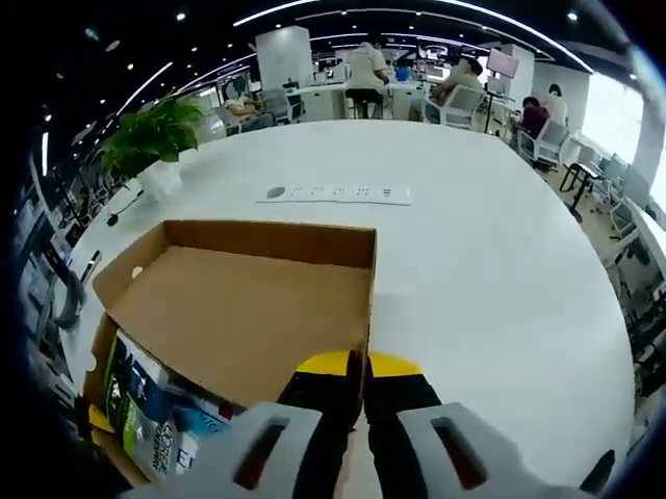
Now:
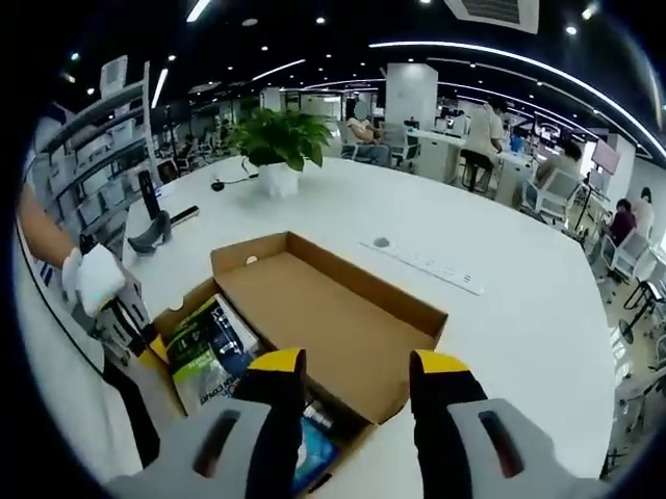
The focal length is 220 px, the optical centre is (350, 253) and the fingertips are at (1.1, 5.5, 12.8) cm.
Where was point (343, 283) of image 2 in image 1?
[244, 251]
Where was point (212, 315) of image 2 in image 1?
[119, 357]
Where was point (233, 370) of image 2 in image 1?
[154, 415]
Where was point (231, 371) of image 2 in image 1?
[154, 418]
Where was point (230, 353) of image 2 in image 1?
[145, 395]
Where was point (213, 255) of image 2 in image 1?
[95, 284]
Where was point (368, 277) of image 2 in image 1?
[266, 227]
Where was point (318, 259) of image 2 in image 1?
[207, 236]
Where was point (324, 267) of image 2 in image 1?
[216, 243]
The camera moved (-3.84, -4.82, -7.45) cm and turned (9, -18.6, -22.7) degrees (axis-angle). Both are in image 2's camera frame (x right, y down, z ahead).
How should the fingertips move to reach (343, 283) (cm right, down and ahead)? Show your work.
Same point in image 1: (244, 251)
Lens distortion: too large to triangulate
Depth by eye ≈ 33.3 cm
Right of the camera ≈ -0.9 cm
Down from the camera ≈ 4.5 cm
Offset = (right, down, depth) − fingertips = (-0.9, 4.5, 33.3) − (1.1, 5.5, 12.8) = (-2.0, -1.0, 20.5) cm
Between the fingers? no
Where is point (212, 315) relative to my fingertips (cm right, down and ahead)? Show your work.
Same point in image 1: (119, 357)
Lens distortion: too large to triangulate
Depth by eye ≈ 25.3 cm
Right of the camera ≈ -19.0 cm
Down from the camera ≈ 8.6 cm
Offset = (right, down, depth) − fingertips = (-19.0, 8.6, 25.3) − (1.1, 5.5, 12.8) = (-20.1, 3.1, 12.5) cm
Between the fingers? no
